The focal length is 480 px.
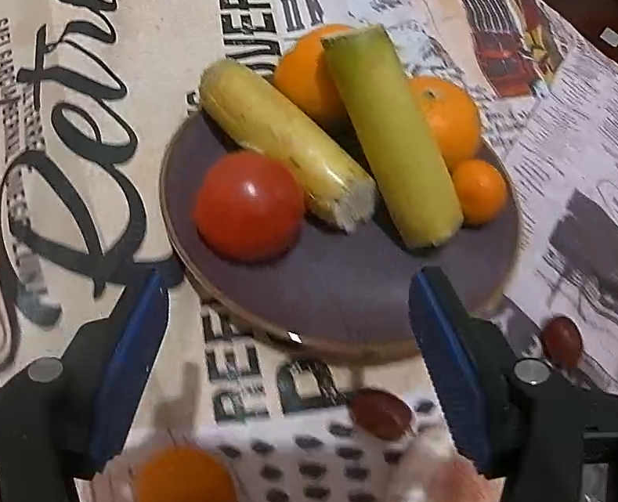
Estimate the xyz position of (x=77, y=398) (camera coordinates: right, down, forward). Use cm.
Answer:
(-3.9, 2.7, 7.5)

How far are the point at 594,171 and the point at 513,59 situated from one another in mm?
122

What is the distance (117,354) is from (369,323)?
0.470ft

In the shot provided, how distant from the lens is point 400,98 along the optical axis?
216mm

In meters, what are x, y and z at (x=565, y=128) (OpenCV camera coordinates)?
(0.195, -0.083, 0.318)

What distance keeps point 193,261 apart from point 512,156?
218mm

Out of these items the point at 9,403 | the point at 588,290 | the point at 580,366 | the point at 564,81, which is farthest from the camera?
the point at 564,81

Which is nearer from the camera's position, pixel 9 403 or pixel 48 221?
pixel 9 403

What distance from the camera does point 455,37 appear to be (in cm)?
35.4

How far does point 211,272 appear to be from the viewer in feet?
0.690

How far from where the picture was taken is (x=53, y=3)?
0.982 feet

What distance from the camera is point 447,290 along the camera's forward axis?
109 millimetres

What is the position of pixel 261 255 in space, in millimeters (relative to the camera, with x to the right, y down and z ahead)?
(-22, 2, 221)

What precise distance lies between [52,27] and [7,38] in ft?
0.130

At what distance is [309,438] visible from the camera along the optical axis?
20.1cm

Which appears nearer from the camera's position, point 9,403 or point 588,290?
point 9,403

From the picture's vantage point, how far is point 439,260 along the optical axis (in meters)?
0.248

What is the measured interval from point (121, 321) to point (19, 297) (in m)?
0.152

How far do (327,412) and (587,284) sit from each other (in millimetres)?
172

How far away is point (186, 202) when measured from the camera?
0.231m

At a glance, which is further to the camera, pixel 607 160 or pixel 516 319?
pixel 607 160

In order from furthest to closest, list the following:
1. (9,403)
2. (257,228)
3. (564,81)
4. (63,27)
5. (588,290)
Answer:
(564,81), (63,27), (588,290), (257,228), (9,403)

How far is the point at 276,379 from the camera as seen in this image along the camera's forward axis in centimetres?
21.3
